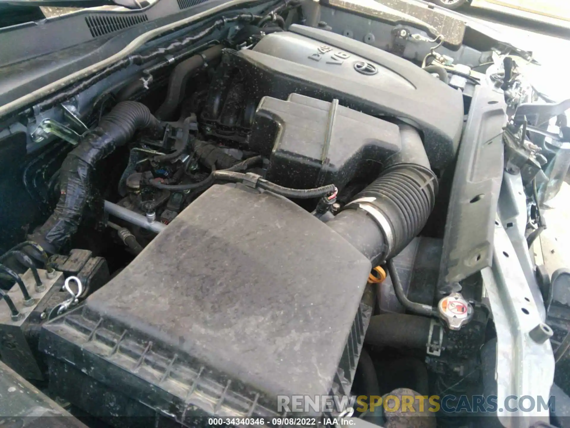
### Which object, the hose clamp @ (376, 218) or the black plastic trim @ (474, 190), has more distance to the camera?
The black plastic trim is the more distant one.

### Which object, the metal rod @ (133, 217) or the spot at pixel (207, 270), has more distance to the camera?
The metal rod @ (133, 217) is the more distant one.

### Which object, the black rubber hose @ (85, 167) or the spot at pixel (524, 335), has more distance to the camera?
The black rubber hose @ (85, 167) is the more distant one.

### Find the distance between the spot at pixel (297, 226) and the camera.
The spot at pixel (297, 226) sits about 27.5 in away.

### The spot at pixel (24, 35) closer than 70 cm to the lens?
Nope.

